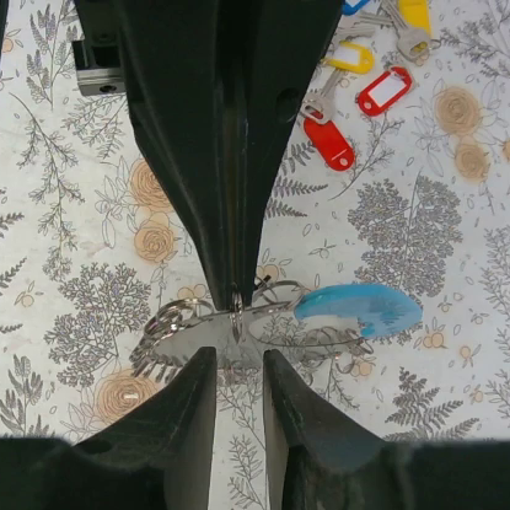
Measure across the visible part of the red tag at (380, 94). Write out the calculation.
Physical span ~ 4.5 cm
Endpoints: (363, 110), (407, 72)
Span in pixels = sqrt((407 - 363)**2 + (110 - 72)**2) = 58 px
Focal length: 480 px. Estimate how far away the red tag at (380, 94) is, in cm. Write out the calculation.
Distance from the camera = focal length * physical span / span in pixels = 480 * 4.5 / 58 = 37.2 cm
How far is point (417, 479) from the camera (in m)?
0.033
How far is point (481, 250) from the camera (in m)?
0.362
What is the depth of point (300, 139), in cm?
34.8
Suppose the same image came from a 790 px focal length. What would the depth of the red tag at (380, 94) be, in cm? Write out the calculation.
Distance from the camera = focal length * physical span / span in pixels = 790 * 4.5 / 58 = 61.3 cm
